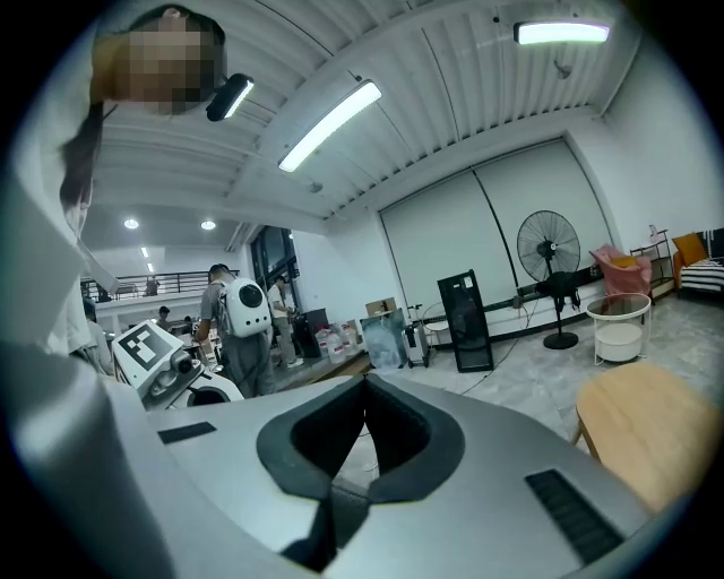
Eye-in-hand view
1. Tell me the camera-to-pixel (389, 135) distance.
1.76 m.
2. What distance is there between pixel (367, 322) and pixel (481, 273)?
1.94 m.
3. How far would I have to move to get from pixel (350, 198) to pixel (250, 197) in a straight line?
1.76 m.
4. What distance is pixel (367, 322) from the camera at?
2.58 m.
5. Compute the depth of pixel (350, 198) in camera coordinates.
3.02 m.
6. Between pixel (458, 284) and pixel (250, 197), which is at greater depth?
Pixel (250, 197).
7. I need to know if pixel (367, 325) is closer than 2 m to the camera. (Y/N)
N.
